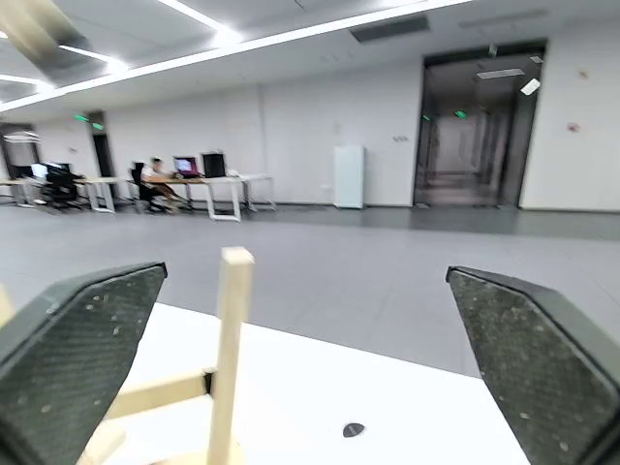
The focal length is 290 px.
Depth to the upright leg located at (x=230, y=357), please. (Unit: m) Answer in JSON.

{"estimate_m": 0.220}

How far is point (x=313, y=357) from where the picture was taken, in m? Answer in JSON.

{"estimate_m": 0.460}

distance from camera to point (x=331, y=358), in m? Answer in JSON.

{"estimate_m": 0.457}

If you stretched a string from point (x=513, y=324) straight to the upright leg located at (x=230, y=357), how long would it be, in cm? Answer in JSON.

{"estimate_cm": 19.6}

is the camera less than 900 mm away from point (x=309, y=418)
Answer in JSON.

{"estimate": true}

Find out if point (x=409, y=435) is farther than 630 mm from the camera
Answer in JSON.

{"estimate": false}

